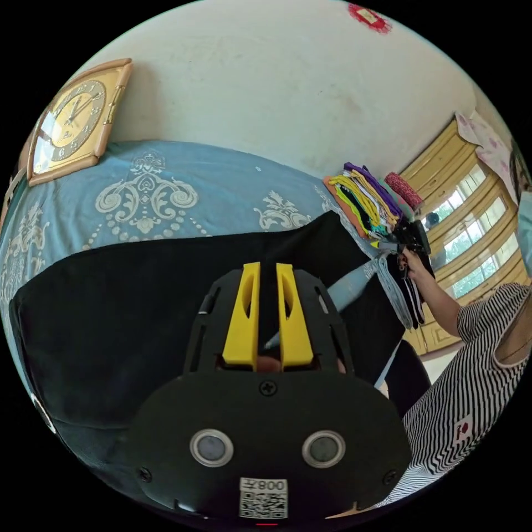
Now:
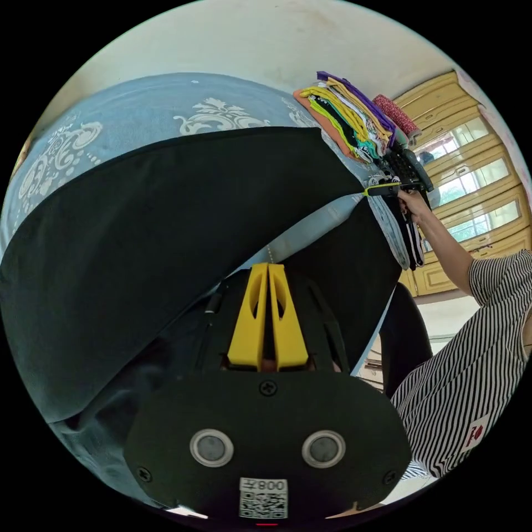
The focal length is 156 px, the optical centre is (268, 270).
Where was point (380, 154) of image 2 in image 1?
[390, 231]
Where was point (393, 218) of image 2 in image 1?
[397, 287]
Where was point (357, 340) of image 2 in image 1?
[367, 381]
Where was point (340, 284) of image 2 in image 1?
[356, 340]
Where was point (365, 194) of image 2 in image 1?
[374, 268]
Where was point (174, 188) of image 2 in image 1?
[265, 273]
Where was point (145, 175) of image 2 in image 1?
[245, 259]
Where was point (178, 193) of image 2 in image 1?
[267, 277]
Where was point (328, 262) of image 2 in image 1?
[348, 326]
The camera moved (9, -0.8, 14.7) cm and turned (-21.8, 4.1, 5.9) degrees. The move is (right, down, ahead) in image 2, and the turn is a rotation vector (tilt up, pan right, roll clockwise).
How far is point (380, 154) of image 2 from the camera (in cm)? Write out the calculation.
Same point in image 1: (390, 231)
Lens distortion: too large to triangulate
Estimated depth ≈ 56.5 cm
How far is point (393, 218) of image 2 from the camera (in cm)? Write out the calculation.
Same point in image 1: (397, 287)
Lens distortion: too large to triangulate
Estimated depth ≈ 49.2 cm
